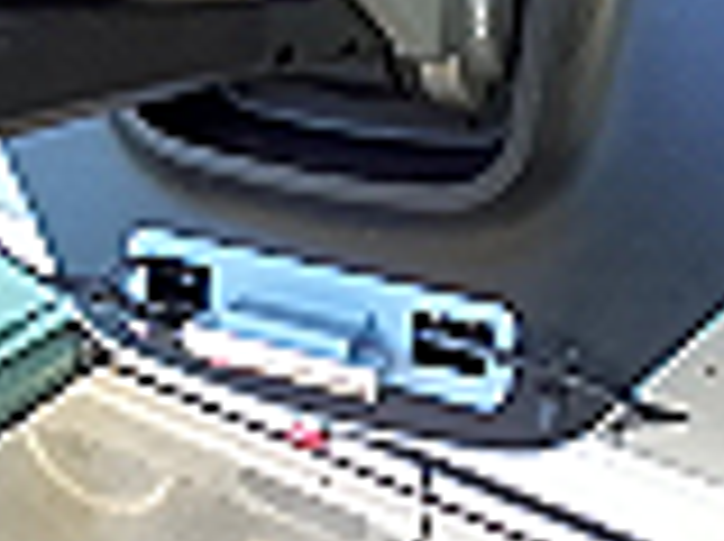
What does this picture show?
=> It shows a blurry close view of a dark object with a rounded opening above a light blue panel that has two black patches.
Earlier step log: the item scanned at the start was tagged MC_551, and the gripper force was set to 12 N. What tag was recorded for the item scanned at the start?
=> The item was tagged MC_551.
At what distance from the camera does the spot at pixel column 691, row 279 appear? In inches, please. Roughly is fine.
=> Approximately 14 inches
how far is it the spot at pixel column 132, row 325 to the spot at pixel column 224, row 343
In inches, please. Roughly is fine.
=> Approximately 3 inches
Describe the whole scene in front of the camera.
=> A blurry, tilted view shows a large dark object with a rounded opening in its upper part. Below the opening is a pale blue panel with a black patch near each end and a whitish strip along its lower edge. Pale surfaces lie at the bottom, with a green object at the left edge.
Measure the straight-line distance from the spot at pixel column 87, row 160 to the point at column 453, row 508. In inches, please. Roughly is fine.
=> Approximately 23 inches
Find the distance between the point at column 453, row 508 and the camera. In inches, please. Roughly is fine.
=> Approximately 35 inches
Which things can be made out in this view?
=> A dark object with a rounded opening, a light blue panel with black patches, a whitish strip, a small red spot and a green object can be made out.
